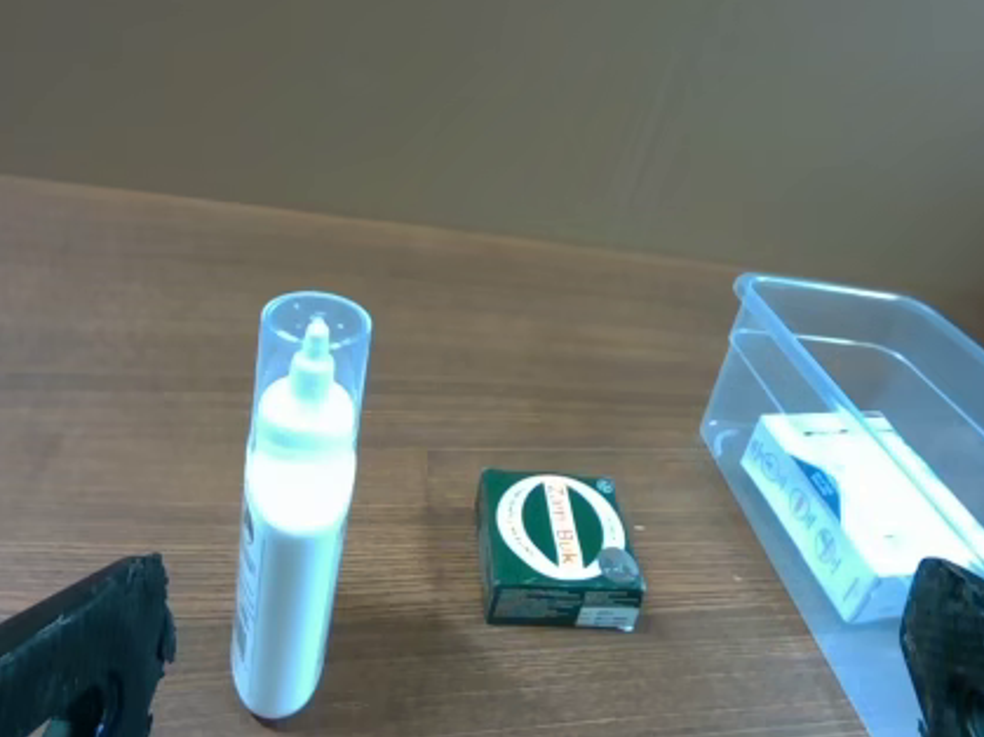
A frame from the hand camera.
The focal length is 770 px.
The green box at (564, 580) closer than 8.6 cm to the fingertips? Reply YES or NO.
NO
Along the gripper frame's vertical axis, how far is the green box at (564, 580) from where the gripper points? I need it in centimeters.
down: 14.9
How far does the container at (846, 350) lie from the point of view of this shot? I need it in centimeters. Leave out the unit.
44.9
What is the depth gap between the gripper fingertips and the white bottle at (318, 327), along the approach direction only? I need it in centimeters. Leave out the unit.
11.1
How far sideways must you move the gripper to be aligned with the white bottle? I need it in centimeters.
left: 5.9
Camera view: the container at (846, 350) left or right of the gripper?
right
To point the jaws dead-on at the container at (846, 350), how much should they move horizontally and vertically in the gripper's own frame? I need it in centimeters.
right: 18.0; down: 13.9
